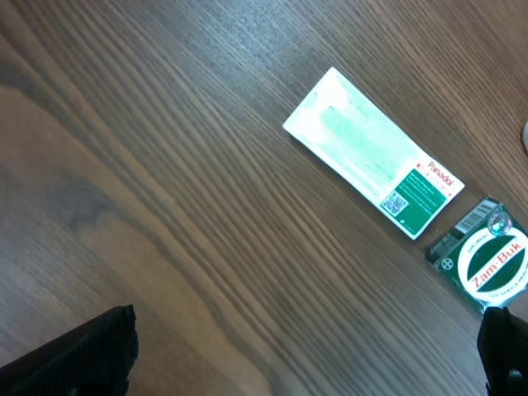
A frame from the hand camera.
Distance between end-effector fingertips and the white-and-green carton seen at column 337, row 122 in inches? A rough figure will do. About 6 inches
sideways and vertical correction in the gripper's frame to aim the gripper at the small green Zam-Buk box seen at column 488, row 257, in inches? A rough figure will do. 5 inches to the right, 3 inches down
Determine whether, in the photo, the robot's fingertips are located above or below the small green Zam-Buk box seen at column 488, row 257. Below
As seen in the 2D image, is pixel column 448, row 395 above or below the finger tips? Below
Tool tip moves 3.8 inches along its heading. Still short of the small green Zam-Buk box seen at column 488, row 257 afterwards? Yes
